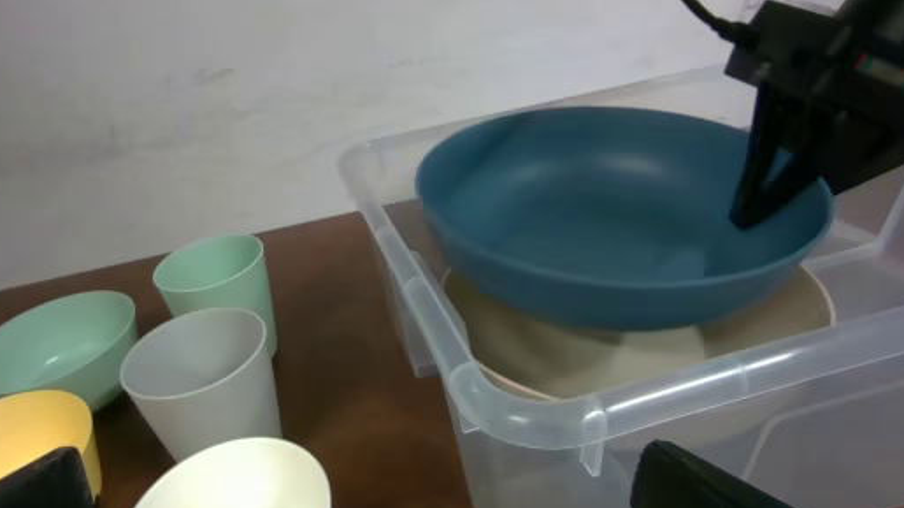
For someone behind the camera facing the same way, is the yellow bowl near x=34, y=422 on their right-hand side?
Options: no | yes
no
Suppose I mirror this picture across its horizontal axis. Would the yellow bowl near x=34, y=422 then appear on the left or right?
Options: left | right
left
